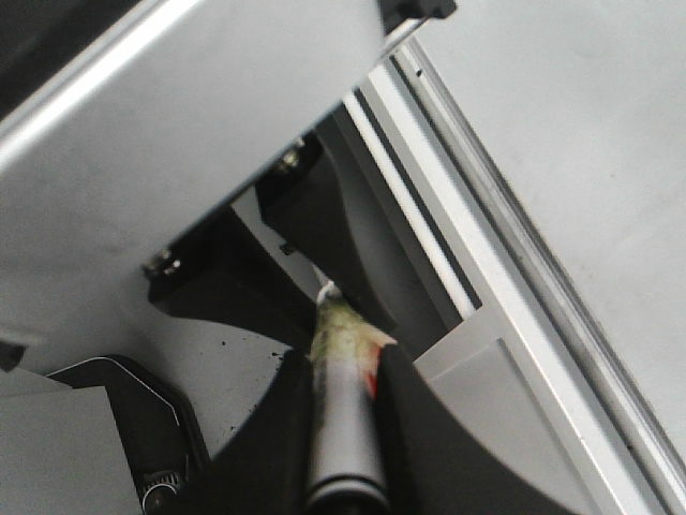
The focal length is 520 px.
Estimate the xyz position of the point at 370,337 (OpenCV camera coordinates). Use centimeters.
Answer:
(0.6, 2.4, 13.6)

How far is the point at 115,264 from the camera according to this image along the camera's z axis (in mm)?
61

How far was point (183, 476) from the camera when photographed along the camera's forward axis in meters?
0.828

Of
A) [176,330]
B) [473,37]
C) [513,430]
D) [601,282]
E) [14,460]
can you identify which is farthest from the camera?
[176,330]

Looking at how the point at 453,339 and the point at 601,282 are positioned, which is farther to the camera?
the point at 453,339

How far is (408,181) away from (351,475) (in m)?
0.290

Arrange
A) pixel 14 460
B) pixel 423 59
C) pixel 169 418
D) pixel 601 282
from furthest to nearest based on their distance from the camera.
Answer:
pixel 169 418
pixel 14 460
pixel 423 59
pixel 601 282

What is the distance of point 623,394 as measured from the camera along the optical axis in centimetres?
21.8

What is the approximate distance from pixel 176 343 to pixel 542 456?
84.9 centimetres

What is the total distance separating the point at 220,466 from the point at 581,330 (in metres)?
0.196

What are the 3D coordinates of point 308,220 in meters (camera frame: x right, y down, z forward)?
(-0.010, -0.007, 0.136)

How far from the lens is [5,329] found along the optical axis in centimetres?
6.1

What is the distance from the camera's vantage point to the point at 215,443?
37.60 inches

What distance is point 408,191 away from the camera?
35.7 cm

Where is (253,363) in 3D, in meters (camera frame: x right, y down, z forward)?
(-0.184, 0.229, 1.033)

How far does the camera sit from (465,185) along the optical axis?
0.277m

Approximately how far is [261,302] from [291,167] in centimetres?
4.1

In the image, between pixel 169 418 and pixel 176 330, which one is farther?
pixel 176 330

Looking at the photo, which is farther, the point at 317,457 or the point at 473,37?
the point at 473,37

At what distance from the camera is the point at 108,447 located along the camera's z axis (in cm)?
71.1

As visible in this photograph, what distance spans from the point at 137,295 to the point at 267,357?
0.293m

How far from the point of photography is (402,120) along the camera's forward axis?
0.320 metres

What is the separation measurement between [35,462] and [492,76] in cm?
60.4
